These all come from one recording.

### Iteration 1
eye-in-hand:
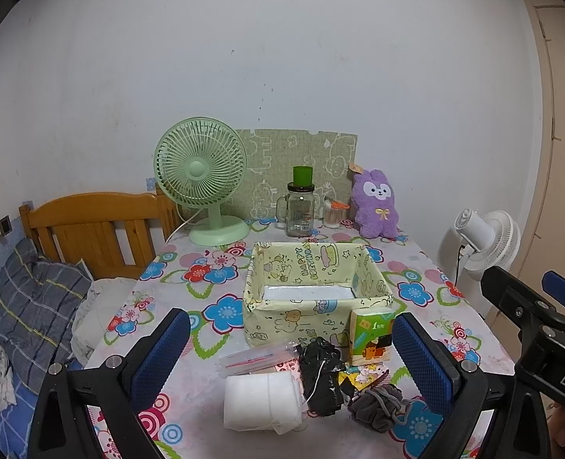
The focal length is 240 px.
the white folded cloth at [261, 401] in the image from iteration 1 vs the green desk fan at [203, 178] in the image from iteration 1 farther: The green desk fan

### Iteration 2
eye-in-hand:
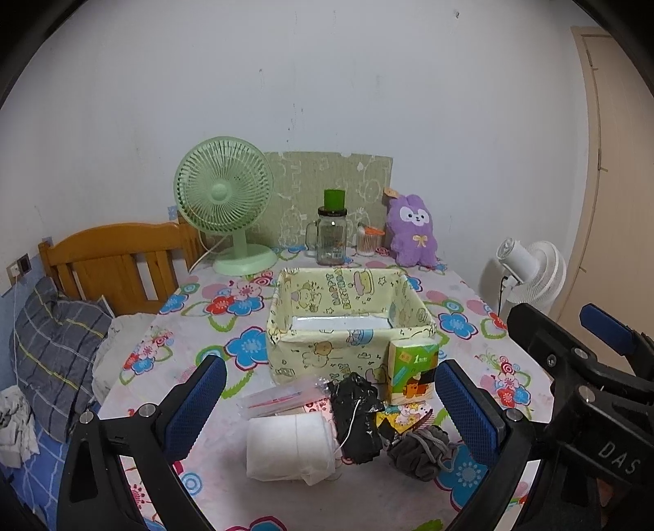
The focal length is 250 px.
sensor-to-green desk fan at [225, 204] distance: 45 cm
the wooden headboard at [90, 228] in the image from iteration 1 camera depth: 73 cm

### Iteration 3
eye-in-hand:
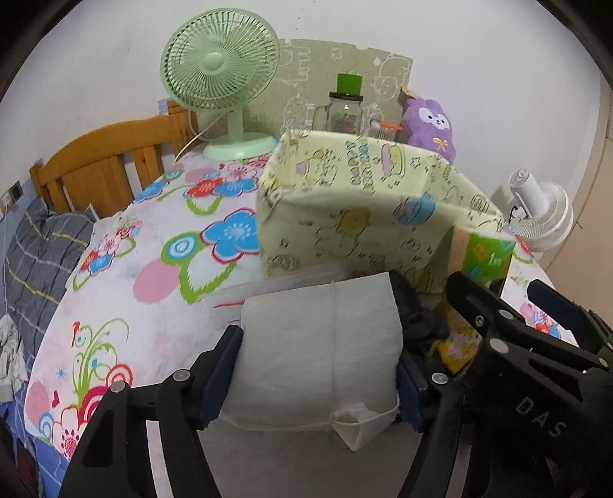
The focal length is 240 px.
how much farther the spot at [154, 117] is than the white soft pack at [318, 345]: 35 cm
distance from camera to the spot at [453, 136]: 53 cm
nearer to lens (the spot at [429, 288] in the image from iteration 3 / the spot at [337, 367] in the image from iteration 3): The spot at [337, 367] in the image from iteration 3

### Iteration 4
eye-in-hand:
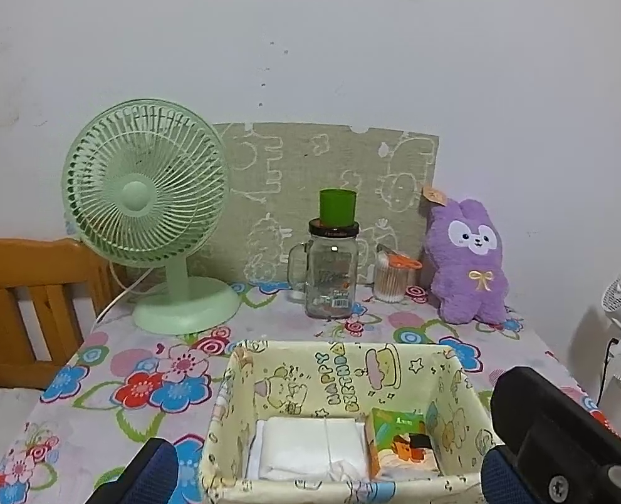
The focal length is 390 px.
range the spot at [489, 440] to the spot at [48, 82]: 84 cm
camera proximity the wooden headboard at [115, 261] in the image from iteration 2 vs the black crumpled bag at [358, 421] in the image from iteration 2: The black crumpled bag
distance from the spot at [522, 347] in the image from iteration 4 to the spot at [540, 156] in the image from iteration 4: 38 cm
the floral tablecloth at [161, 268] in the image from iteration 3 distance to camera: 21 cm
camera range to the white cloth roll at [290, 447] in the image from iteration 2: 21 cm
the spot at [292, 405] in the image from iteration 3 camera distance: 8 cm
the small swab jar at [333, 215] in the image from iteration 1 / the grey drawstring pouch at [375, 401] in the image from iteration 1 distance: 56 cm
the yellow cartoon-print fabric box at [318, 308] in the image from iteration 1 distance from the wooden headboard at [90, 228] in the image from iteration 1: 91 cm
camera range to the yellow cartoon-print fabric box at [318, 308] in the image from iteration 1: 28 cm
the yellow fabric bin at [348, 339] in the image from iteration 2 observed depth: 26 cm
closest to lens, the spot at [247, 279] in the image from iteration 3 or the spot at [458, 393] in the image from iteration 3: The spot at [458, 393] in the image from iteration 3
